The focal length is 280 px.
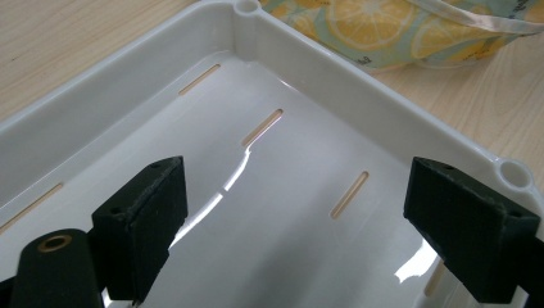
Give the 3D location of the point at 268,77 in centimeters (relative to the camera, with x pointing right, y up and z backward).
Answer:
(-0.2, 5.1, -18.6)

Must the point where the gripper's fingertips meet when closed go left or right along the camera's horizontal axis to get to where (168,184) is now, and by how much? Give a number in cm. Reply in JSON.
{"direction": "left", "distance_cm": 4.0}

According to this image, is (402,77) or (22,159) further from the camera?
(402,77)

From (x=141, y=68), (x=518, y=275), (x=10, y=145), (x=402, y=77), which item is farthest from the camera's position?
(x=402, y=77)

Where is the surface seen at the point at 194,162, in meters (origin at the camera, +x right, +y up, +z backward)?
(-0.044, -0.005, -0.157)

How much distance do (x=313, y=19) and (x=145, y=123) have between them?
0.13 meters

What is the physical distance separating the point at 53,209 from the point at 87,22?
0.14m

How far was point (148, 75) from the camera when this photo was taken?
0.16m

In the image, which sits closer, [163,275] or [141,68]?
[163,275]

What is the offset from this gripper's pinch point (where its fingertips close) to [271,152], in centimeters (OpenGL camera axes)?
(-1.0, 0.9, -4.8)

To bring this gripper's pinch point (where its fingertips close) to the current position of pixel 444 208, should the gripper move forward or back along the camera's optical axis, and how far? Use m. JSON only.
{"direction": "back", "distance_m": 0.033}

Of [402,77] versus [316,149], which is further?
[402,77]

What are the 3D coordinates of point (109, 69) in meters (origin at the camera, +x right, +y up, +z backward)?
(-0.083, 0.043, -0.142)

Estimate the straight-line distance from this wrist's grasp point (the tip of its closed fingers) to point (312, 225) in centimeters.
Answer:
4.4

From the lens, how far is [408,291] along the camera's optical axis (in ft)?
0.43

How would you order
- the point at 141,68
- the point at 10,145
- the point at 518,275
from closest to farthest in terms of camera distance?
the point at 518,275, the point at 10,145, the point at 141,68

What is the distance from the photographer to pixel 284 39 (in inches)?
6.31

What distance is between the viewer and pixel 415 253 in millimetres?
140

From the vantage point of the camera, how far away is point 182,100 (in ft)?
0.57

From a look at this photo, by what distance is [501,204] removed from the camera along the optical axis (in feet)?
0.22

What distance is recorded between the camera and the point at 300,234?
0.14m

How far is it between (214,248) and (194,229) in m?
0.01

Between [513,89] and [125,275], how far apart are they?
252mm

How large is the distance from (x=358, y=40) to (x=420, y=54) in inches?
1.62

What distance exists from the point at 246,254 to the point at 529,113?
8.10 inches

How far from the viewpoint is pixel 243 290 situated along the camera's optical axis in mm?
130

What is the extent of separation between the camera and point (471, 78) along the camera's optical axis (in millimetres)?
197
